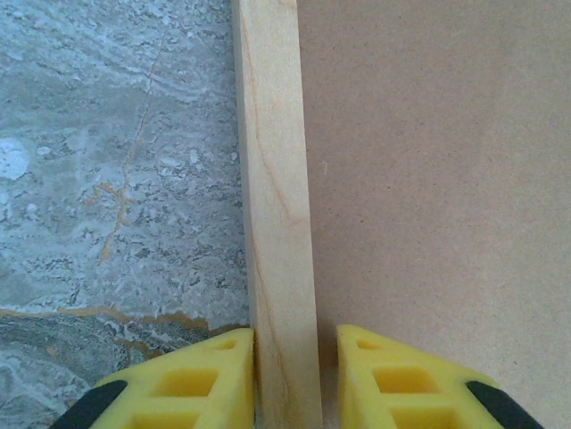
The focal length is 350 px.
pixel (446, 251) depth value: 0.110 m
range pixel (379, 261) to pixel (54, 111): 0.097 m
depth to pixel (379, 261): 0.106 m
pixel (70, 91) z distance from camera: 0.088 m
